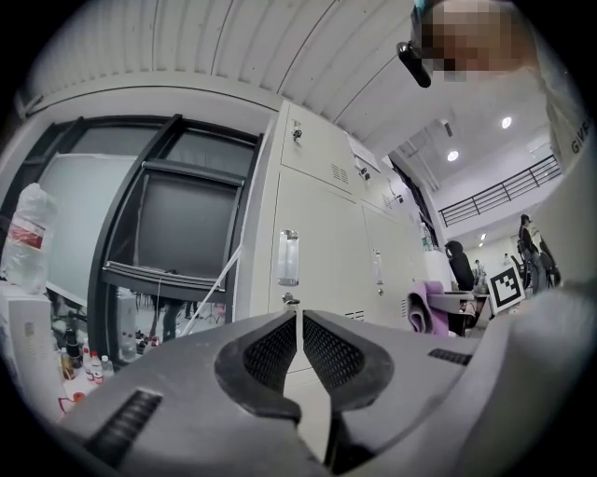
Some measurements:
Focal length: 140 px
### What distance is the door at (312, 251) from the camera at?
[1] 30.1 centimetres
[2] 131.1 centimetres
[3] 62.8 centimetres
1

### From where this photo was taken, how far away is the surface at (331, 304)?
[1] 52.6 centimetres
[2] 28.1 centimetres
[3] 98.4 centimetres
2

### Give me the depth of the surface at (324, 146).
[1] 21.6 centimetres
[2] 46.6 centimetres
2

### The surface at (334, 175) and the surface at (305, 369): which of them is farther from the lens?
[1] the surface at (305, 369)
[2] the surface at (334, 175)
2

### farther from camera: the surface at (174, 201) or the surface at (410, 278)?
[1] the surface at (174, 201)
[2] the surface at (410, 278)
1

